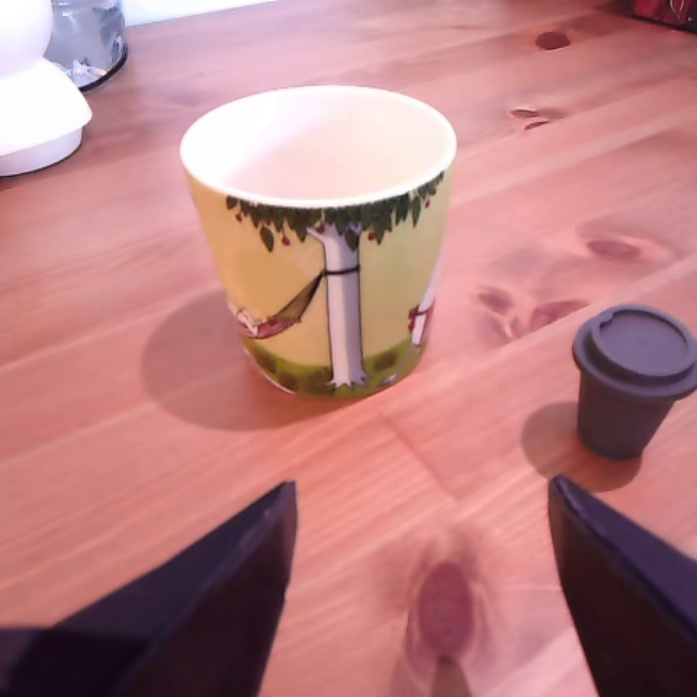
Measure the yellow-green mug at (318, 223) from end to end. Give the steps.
Real span ≈ 10.7 cm
Edge pixels: (318, 86), (318, 394)
Apparent span = 394 − 86 = 308 px
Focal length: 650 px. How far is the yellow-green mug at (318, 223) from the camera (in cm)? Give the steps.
Distance from the camera = focal length × real span / apparent span = 650 × 10.7 / 308 = 22.6 cm
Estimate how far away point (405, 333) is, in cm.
21.9
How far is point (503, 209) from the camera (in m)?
0.321
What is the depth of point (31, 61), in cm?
32.9
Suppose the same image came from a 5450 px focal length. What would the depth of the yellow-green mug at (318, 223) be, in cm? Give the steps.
Distance from the camera = focal length × real span / apparent span = 5450 × 10.7 / 308 = 189.3 cm
